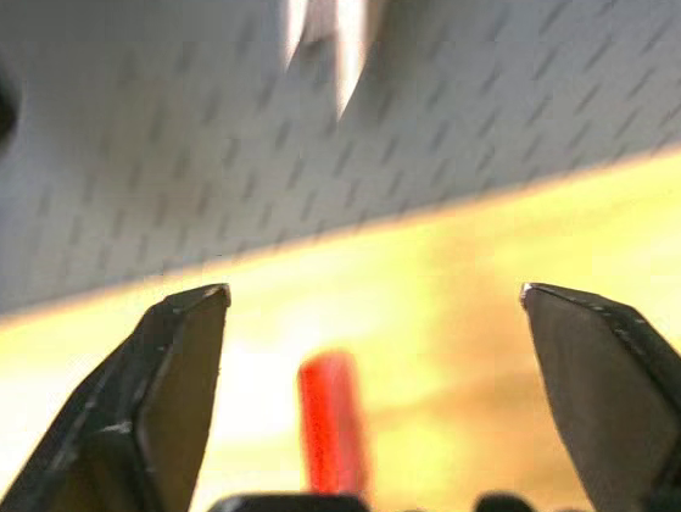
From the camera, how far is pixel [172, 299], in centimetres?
Estimated at 8.7 centimetres.

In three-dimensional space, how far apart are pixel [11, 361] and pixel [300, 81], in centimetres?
The distance is about 23.5 centimetres.

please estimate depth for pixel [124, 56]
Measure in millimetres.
Estimated at 177 millimetres.

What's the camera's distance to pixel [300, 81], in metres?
That's 0.195 metres.

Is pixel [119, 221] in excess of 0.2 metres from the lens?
yes

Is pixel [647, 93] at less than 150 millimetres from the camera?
no

